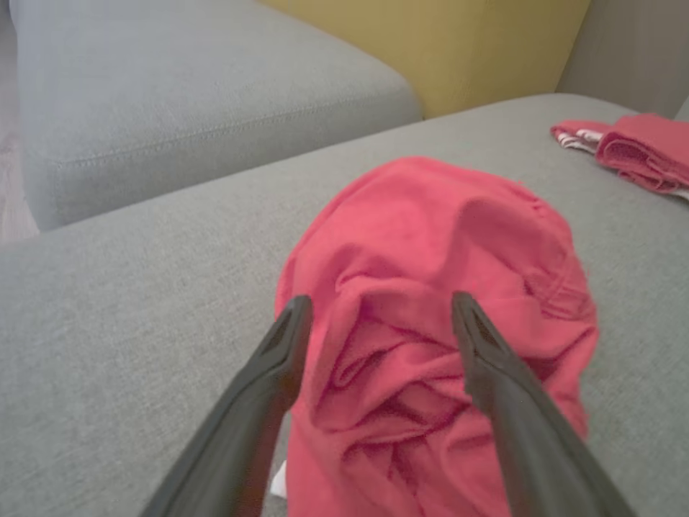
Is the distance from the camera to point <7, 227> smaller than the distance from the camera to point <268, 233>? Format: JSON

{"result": false}

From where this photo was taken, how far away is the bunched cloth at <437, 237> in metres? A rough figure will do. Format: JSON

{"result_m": 0.12}

